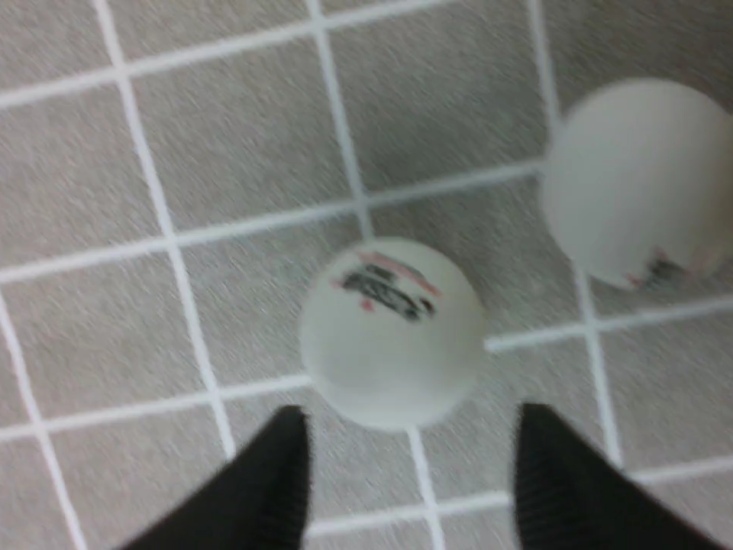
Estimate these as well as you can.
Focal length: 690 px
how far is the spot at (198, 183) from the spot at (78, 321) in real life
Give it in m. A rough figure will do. 0.05 meters.
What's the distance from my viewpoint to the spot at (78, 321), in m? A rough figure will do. 0.18 meters.
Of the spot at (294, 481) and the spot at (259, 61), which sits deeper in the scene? The spot at (259, 61).
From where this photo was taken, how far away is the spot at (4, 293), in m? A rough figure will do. 0.18 meters.
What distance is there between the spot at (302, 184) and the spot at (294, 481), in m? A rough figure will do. 0.08 meters.
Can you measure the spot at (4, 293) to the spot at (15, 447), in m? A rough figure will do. 0.04 meters.
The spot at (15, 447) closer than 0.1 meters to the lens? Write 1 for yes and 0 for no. 0
